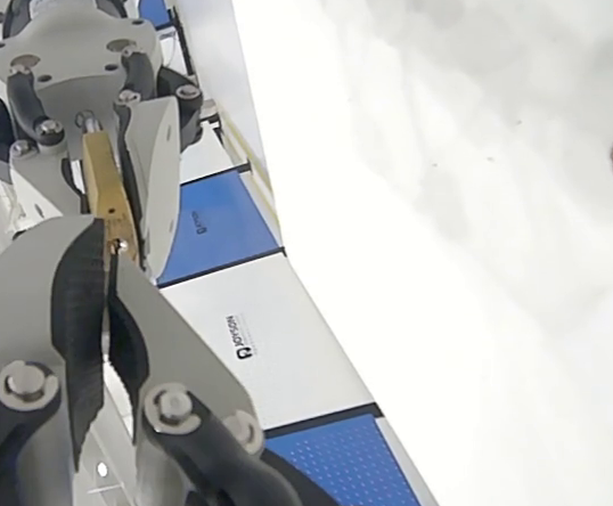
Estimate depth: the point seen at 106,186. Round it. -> Maybe 6 inches.
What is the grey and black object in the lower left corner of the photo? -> A robotic gripper
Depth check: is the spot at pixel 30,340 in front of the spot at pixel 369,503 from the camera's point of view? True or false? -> true
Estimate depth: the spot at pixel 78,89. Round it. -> The depth is 7 inches.
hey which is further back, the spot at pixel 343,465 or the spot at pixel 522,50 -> That's the spot at pixel 343,465.
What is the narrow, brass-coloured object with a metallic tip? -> A padlock-like object or metal block
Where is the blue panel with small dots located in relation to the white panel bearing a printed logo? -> The dotted blue panel is next to the white panel, just below it in the photo.
